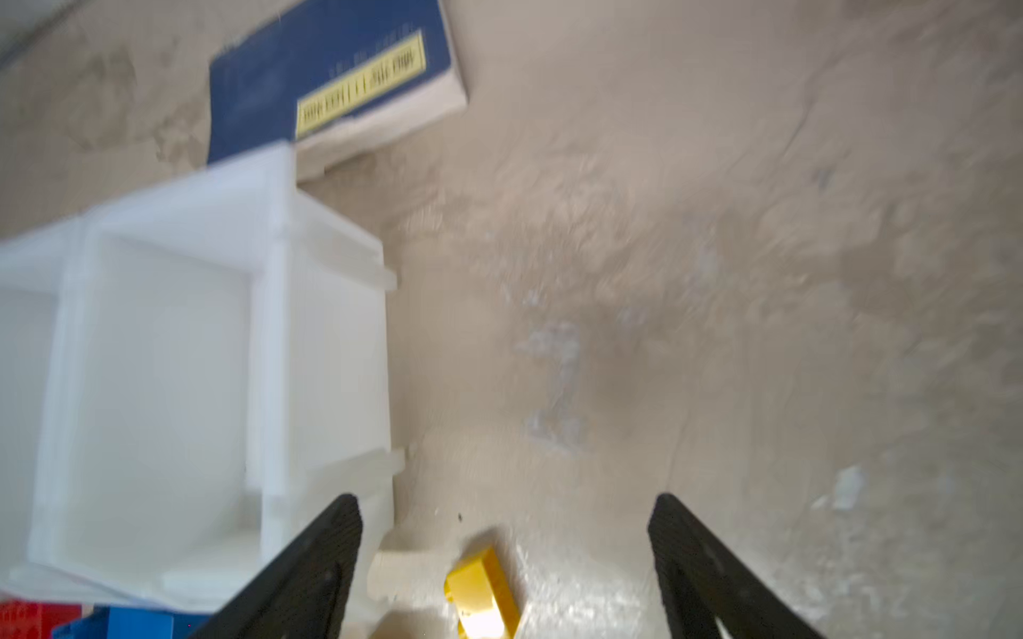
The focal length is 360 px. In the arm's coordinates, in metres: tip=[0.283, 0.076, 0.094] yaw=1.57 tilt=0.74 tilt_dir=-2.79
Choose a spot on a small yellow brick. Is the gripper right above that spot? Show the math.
Small yellow brick: pixel (483, 587)
Going straight down, the gripper lands at: (554, 466)
Gap right in the image: about -0.030 m
Gap up in the image: about -0.045 m
Image right, in the arm's axes = (cos(yaw), sin(yaw)) = (cos(1.57), sin(1.57)) = (0.001, 1.000)
Image up, in the arm's axes = (-sin(yaw), cos(yaw)) = (-1.000, 0.001)
Move = gap right * image right + gap up * image up = -0.030 * (0.001, 1.000) + (-0.045) * (-1.000, 0.001) = (0.045, -0.030) m
Goal = tip + move = (0.283, 0.076) + (0.045, -0.030) = (0.328, 0.046) m
Length of the move = sqrt(0.045^2 + (-0.030)^2) = 0.054 m
Lined up (within 0.02 m)? 0.054 >= 0.02, so no
